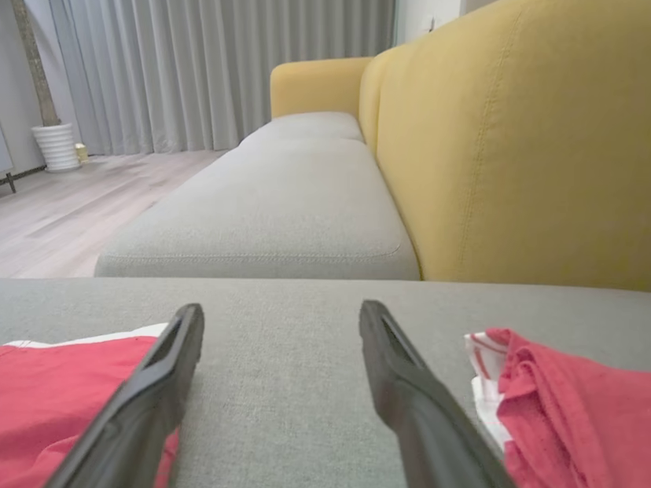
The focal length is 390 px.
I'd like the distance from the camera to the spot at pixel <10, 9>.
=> It's 109.3 in away.
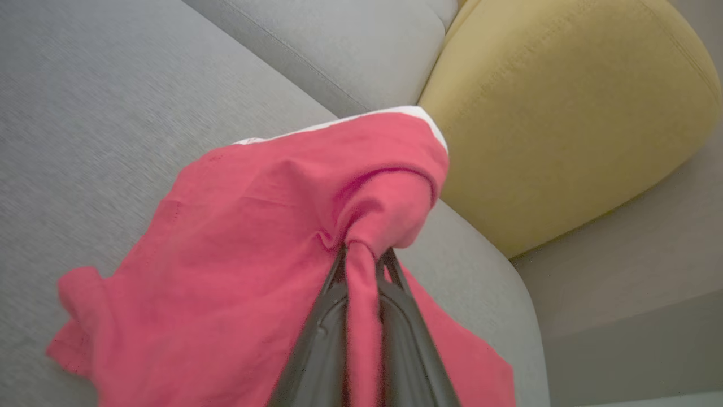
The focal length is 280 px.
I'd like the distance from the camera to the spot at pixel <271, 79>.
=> It's 13.2 in away.
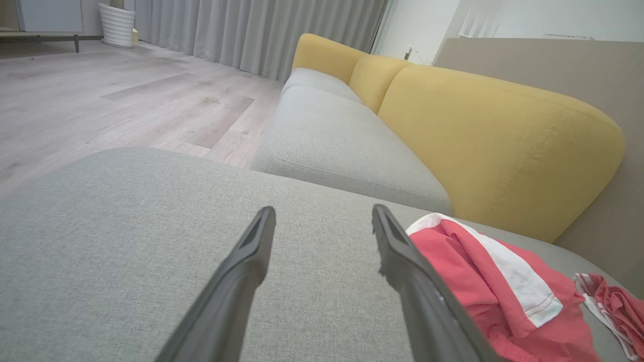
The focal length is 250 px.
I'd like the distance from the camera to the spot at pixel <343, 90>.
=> It's 73.6 in away.
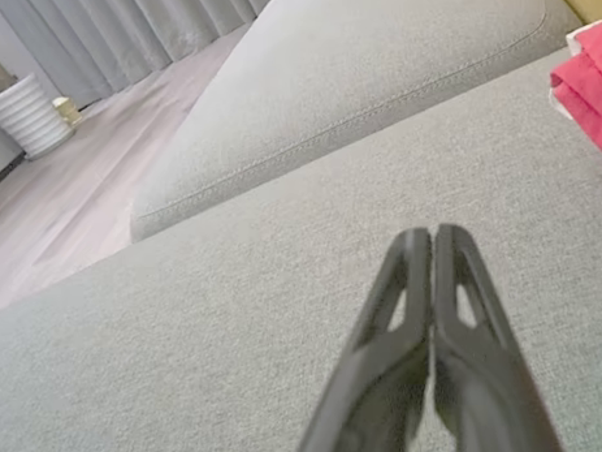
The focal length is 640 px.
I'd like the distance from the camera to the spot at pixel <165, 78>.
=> It's 146.3 in away.
